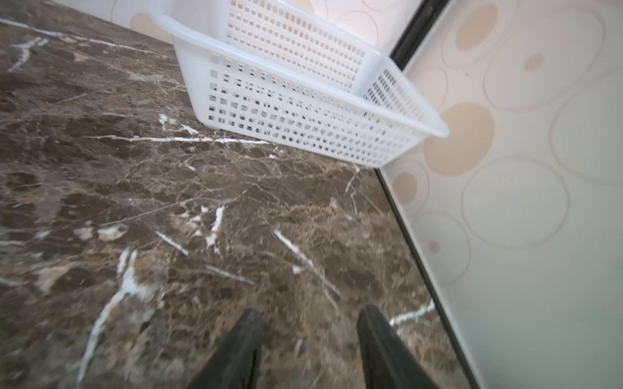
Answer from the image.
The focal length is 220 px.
(1) Which of these two is further from the camera: the spot at 327,33, the white perforated plastic basket at 287,111?
Solution: the spot at 327,33
(2) Depth of the spot at 100,305 from the viewer?
Solution: 134 millimetres
(3) whats closer to the camera the spot at 131,49 or the spot at 203,67
Solution: the spot at 203,67
(4) What distance separates the spot at 445,374 from the camera?
Solution: 198 millimetres
(5) If you measured straight from the spot at 131,49 to the white perforated plastic basket at 287,111 with a ruler, what would you get?
Solution: 241 millimetres
(6) Give the 3D distance separating the spot at 327,33 and the spot at 100,305.
Solution: 458 millimetres
